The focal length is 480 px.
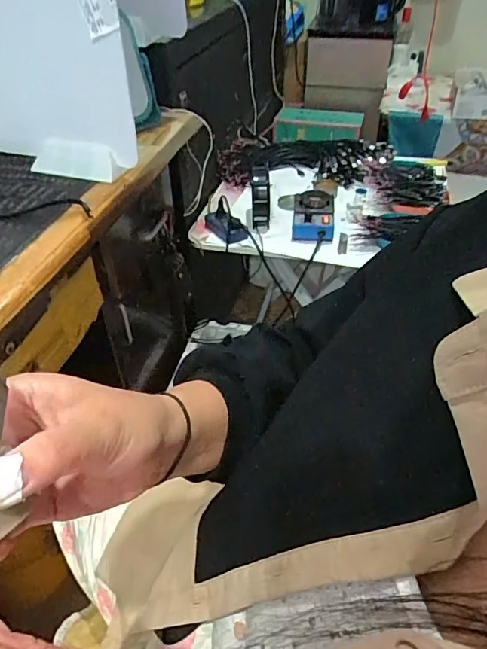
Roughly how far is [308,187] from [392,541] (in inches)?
45.31

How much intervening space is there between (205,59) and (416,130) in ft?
2.64

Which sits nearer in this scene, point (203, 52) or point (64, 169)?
point (64, 169)

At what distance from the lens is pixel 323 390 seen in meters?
0.34

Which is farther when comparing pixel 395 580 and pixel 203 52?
pixel 203 52

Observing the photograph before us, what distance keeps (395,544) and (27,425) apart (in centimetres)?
18.6

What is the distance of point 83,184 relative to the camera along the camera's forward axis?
0.70 metres

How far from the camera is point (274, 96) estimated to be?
177.3cm

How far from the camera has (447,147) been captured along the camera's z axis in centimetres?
163.8

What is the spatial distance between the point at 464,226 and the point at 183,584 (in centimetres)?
31.5

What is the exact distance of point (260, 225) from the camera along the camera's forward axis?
1114 millimetres

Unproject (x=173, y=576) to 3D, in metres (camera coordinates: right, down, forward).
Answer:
(-0.052, 0.187, 0.353)

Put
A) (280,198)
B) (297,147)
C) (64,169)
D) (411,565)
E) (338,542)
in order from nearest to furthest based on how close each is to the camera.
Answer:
(411,565) → (338,542) → (64,169) → (280,198) → (297,147)

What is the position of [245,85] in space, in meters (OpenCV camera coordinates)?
(0.005, -0.676, 1.378)

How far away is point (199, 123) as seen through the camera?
92.5 centimetres

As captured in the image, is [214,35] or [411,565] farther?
[214,35]

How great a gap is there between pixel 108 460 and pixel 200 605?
0.16m

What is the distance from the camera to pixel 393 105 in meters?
1.62

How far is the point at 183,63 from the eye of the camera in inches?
42.72

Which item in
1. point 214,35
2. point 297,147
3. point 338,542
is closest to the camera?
point 338,542

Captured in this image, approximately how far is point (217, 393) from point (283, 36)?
1.93 metres

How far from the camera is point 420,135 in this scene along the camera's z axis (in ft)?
5.24

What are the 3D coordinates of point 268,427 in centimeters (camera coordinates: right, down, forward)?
(1.8, 7.2, 33.6)
